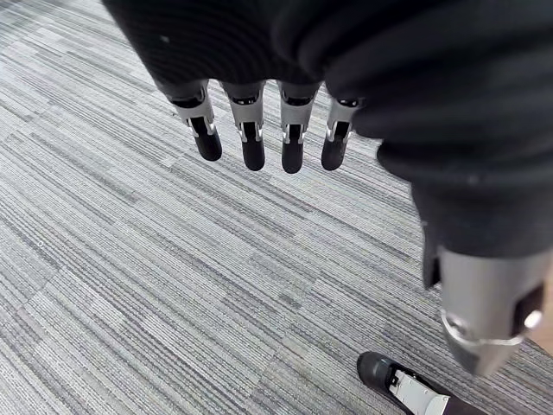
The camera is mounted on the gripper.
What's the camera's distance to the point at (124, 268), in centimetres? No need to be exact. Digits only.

55

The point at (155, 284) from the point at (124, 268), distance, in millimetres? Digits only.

78

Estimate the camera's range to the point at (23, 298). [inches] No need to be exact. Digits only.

20

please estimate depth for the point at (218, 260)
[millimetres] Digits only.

564

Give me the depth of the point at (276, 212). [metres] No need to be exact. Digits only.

0.63

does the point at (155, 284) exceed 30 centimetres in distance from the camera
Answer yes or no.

Yes.

